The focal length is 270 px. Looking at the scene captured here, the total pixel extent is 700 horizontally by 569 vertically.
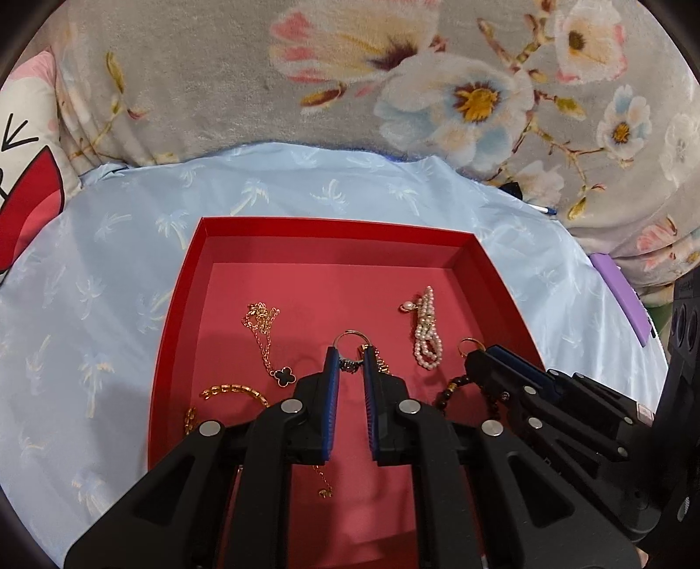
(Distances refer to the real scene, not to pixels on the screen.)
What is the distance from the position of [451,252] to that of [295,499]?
242 mm

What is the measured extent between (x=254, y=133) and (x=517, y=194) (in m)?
0.436

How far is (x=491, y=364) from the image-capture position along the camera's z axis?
0.132 metres

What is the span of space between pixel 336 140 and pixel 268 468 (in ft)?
1.200

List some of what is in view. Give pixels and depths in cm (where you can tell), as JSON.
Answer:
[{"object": "gold chain", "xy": [238, 388]}, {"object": "light blue cloth", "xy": [110, 285]}, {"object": "dark bead bracelet", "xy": [451, 390]}, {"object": "grey floral blanket", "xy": [219, 75], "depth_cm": 21.6}, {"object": "grey stone", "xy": [351, 366]}, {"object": "red tray", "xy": [175, 302], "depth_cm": 13.4}]

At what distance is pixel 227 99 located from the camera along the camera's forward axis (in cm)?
24.9

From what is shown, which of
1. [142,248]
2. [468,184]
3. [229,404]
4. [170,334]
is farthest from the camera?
[468,184]

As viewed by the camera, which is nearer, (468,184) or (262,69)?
(262,69)

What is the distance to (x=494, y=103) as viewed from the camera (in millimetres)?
260

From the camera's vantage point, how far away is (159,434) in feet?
0.295

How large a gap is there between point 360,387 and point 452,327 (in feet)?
0.326

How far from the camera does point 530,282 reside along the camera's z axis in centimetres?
27.3

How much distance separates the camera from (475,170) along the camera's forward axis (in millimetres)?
372

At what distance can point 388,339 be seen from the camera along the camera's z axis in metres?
0.200

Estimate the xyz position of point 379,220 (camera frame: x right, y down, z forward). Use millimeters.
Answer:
(30, -63, 263)

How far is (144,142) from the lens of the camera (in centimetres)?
26.1

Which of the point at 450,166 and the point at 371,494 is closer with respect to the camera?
the point at 371,494

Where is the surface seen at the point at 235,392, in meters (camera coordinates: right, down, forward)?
(-0.073, 0.069, 0.150)
